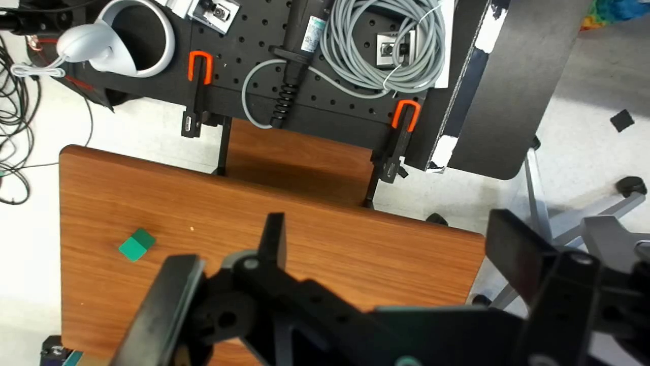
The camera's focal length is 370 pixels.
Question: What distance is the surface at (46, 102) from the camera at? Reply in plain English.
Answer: Around 123.7 centimetres.

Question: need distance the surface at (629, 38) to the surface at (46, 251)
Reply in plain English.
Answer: That's roughly 206.2 centimetres.

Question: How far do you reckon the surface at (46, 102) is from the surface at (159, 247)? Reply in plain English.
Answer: Somewhere around 104.4 centimetres.

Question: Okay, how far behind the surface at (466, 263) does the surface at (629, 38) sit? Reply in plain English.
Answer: My estimate is 54.9 centimetres.

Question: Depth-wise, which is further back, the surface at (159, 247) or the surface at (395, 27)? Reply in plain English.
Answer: That would be the surface at (159, 247).

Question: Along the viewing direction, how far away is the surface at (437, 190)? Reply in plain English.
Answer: The depth is 127.4 centimetres.

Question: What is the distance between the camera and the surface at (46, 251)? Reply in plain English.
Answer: 140.8 centimetres from the camera.

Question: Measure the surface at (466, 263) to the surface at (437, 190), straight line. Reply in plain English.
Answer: About 78.5 centimetres.

